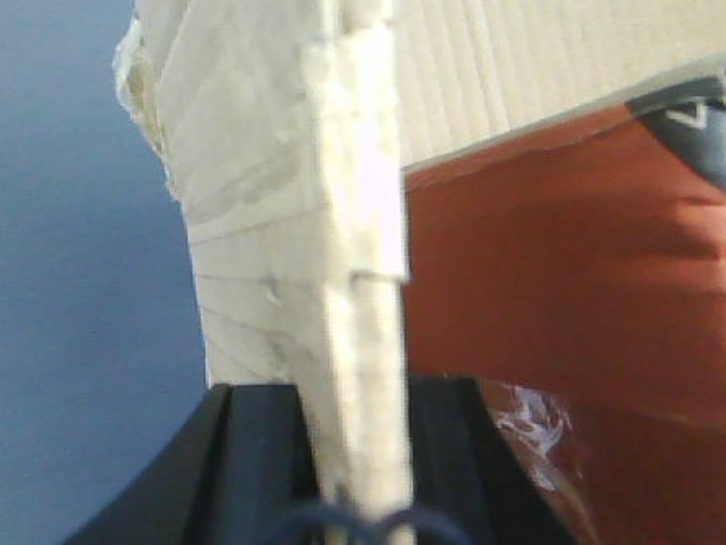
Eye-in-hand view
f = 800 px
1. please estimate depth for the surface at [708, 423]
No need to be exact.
135 millimeters
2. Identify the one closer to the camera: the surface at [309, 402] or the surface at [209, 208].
The surface at [309, 402]
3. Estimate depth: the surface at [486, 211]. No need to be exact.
165 millimeters
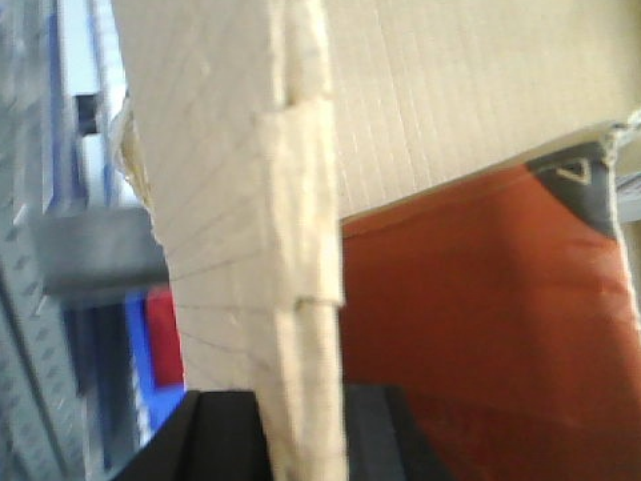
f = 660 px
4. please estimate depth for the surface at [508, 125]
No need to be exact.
318 millimeters
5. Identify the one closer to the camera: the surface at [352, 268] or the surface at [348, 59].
The surface at [352, 268]
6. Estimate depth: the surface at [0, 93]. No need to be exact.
393 millimeters
